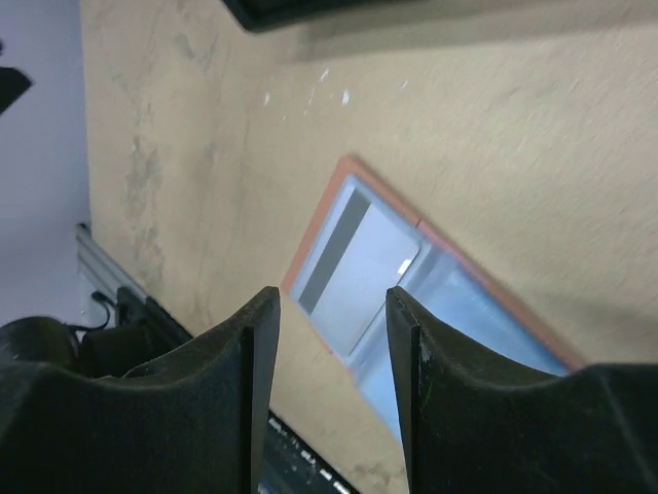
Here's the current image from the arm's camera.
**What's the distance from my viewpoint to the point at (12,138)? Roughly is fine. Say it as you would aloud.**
fifty-three centimetres

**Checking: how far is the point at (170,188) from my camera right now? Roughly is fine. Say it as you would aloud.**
thirty-nine centimetres

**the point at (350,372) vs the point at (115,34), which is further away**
the point at (115,34)

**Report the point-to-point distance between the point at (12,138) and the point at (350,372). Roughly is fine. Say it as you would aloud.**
fifty-seven centimetres

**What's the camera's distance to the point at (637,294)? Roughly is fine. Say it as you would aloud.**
fourteen centimetres

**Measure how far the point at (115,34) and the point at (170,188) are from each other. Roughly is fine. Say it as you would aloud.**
twenty centimetres

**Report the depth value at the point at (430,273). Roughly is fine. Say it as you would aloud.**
nineteen centimetres

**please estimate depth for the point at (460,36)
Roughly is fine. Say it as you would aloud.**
seventeen centimetres

